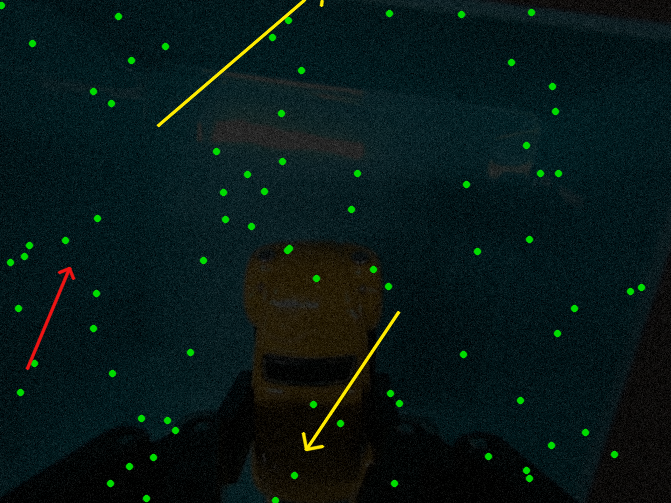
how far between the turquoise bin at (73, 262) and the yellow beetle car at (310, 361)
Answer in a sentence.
distance from the turquoise bin at (73, 262) to the yellow beetle car at (310, 361) is roughly 14.3 cm
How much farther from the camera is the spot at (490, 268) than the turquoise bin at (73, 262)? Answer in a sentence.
Depth-wise, the spot at (490, 268) exceeds the turquoise bin at (73, 262) by 3.9 cm.
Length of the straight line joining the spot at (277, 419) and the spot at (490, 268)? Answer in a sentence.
From the spot at (277, 419) to the spot at (490, 268) it is 15.9 cm.
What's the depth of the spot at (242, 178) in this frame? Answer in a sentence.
From the viewpoint of this photo, the spot at (242, 178) is 23.3 cm away.
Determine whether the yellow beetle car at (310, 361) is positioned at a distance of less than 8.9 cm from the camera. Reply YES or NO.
NO.
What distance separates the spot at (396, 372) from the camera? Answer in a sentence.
Relative to the camera, the spot at (396, 372) sits at a depth of 25.2 cm.
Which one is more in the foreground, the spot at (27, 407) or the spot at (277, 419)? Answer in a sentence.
Looking at the spot at (27, 407) and the spot at (277, 419), what sits nearer the lens is the spot at (277, 419).
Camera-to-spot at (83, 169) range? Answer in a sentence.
The spot at (83, 169) appears at a camera distance of 19.3 cm.
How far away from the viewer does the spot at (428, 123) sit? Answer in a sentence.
The scene depth at the spot at (428, 123) is 22.0 cm.
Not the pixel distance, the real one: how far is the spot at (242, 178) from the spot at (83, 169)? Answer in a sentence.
The spot at (83, 169) lies at a distance from the spot at (242, 178) of about 7.8 cm.
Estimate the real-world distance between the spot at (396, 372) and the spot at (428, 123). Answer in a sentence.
The direct distance between the spot at (396, 372) and the spot at (428, 123) works out to 14.9 cm.
